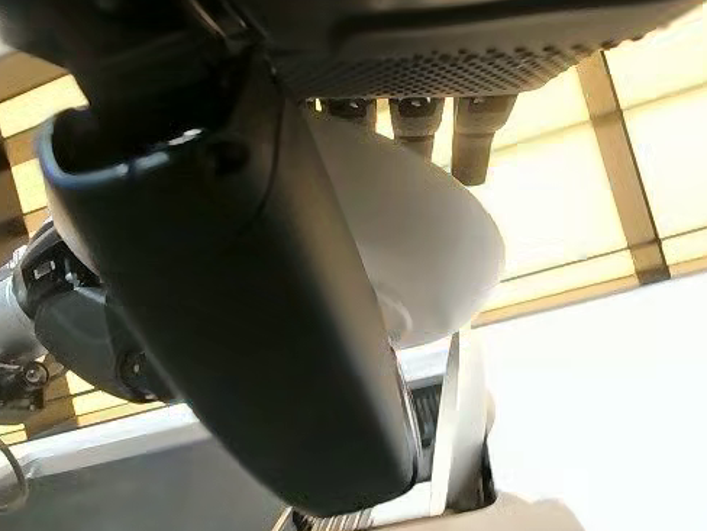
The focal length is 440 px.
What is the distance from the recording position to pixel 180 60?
46 millimetres

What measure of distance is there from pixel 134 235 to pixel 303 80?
28 millimetres

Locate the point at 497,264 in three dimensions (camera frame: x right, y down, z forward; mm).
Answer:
(34, 0, 100)

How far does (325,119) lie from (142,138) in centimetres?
4.1

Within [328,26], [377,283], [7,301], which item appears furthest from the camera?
[7,301]

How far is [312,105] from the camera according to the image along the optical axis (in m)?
0.084

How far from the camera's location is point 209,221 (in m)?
0.049

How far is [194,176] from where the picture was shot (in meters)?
0.046

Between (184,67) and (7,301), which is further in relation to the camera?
(7,301)

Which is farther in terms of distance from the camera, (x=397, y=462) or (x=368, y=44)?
(x=397, y=462)

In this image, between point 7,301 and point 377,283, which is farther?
point 7,301

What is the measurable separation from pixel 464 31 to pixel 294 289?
0.033 meters

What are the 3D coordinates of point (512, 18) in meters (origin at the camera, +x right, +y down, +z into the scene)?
(0.015, -0.024, 0.042)

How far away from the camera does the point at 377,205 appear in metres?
0.088

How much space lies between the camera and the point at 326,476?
65mm

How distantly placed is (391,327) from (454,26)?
6.7cm

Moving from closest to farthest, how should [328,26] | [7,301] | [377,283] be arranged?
1. [328,26]
2. [377,283]
3. [7,301]

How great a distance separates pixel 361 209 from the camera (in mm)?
88

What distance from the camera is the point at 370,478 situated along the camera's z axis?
0.066 m

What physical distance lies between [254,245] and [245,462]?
1.33 inches

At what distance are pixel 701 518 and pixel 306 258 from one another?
0.156m

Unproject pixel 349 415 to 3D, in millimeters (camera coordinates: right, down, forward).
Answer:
(0, 21, 61)

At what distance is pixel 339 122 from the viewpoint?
3.34 inches
